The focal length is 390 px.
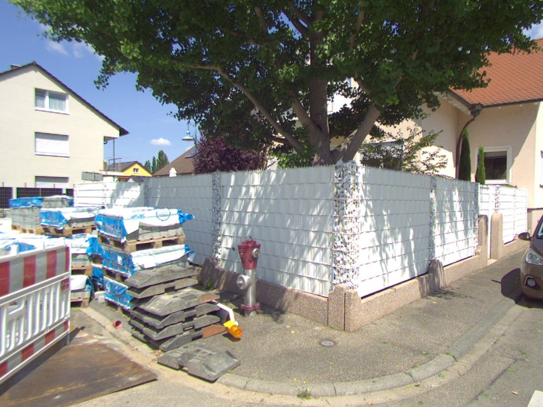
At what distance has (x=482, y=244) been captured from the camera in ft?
28.0

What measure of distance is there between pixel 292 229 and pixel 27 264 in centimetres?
314

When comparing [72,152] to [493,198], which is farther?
[72,152]

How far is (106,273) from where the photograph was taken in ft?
18.8

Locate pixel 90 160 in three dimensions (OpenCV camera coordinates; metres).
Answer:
(-12.75, -2.91, 28.05)

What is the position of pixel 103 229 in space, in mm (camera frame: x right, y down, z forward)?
(-2371, 356, 5595)

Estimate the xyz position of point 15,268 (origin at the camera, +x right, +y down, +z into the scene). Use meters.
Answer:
(-2.10, 0.52, 3.27)

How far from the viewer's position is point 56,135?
2681cm

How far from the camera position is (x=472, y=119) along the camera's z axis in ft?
51.6

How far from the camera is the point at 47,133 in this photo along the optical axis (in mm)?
26418

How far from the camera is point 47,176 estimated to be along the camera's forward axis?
2646cm

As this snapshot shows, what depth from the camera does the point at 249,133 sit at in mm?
8488

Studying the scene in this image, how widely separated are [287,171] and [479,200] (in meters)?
5.89

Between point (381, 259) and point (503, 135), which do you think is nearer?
point (381, 259)

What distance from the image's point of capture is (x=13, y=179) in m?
25.0

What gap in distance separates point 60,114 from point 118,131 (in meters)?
4.20

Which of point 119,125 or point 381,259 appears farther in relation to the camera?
point 119,125

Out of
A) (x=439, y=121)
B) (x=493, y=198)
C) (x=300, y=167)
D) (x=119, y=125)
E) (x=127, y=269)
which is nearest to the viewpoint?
(x=127, y=269)

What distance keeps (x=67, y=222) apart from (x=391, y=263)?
5.62 metres

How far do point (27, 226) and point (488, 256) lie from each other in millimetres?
10560

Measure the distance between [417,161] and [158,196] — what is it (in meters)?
8.90

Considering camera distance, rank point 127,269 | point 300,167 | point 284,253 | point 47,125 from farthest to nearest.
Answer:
point 47,125 → point 300,167 → point 284,253 → point 127,269

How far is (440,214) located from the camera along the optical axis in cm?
711
